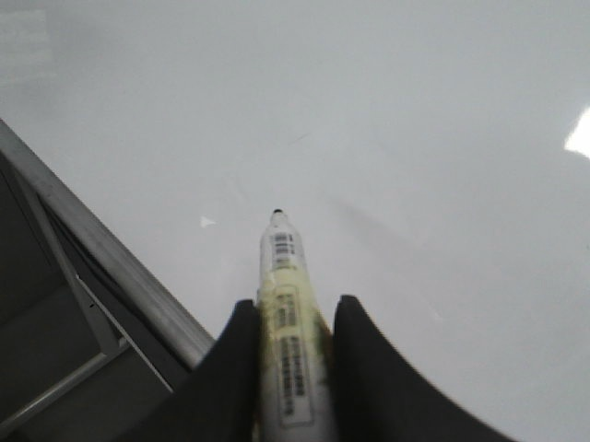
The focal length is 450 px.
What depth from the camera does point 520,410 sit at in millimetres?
199

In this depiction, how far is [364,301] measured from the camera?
0.237 meters

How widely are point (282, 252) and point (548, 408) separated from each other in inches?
5.80

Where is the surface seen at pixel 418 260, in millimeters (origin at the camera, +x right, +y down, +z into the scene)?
(61, 25, 231)

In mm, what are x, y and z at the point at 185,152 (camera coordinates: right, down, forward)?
(-77, -40, 308)

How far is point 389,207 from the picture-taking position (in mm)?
243

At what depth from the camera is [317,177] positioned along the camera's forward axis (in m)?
0.264

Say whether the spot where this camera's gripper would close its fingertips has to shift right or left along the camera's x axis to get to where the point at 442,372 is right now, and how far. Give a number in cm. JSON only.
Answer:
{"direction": "right", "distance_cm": 6.7}

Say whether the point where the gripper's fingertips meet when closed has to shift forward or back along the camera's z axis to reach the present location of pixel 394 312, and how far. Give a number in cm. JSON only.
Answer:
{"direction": "forward", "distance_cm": 11.2}

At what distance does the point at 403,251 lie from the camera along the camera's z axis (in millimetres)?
235

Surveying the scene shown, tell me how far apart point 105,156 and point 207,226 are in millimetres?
113

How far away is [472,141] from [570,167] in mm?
45

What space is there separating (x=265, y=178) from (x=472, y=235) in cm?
12.3

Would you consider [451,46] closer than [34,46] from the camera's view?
Yes

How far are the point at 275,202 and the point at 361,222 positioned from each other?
56mm

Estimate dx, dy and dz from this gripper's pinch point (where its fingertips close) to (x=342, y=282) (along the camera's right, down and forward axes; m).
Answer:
(0.023, 0.007, 0.127)

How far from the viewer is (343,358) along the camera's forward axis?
0.085 m

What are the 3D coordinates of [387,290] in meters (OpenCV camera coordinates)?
(0.046, 0.041, 0.233)

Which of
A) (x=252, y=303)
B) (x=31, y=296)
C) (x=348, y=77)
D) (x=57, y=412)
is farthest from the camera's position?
(x=31, y=296)

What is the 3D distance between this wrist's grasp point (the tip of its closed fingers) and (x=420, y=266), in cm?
12.8

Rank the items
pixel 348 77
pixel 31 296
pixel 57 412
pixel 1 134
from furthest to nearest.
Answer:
pixel 31 296
pixel 57 412
pixel 1 134
pixel 348 77

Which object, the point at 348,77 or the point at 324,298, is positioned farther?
the point at 348,77

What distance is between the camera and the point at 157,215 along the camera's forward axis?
1.004 feet

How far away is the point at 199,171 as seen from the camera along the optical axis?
0.299 metres

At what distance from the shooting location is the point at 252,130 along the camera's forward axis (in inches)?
11.38

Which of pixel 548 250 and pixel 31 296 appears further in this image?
pixel 31 296

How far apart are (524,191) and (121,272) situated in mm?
248
